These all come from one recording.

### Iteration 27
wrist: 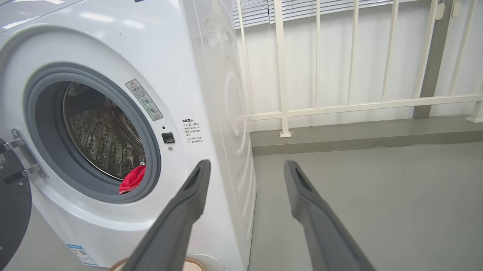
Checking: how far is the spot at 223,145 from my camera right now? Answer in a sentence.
The distance from the camera to the spot at 223,145 comes out to 0.385m.

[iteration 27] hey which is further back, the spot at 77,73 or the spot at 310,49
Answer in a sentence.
Of the spot at 77,73 and the spot at 310,49, the one with the larger depth is the spot at 310,49.


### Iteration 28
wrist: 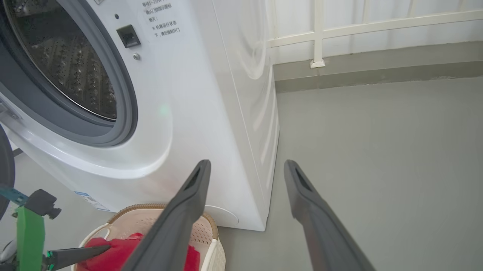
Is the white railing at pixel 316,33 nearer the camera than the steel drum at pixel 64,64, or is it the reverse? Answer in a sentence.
For the white railing at pixel 316,33 versus the steel drum at pixel 64,64, closer to the camera is the steel drum.

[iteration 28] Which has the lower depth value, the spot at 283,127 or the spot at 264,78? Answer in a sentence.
Of the spot at 283,127 and the spot at 264,78, nearest the camera position is the spot at 264,78.

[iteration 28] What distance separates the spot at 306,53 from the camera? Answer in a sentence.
The distance from the camera to the spot at 306,53 comes out to 0.945m.

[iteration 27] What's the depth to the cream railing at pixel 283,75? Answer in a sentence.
The estimated depth of the cream railing at pixel 283,75 from the camera is 1.019m.

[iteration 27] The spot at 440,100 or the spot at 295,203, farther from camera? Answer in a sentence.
Given the spot at 440,100 and the spot at 295,203, the farther one from the lens is the spot at 440,100.

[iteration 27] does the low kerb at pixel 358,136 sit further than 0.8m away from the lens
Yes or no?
Yes.

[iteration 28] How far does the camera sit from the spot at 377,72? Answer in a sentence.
The distance from the camera to the spot at 377,72 comes out to 0.835m.

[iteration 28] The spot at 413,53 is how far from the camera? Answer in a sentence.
The spot at 413,53 lies at roughly 0.845m from the camera.

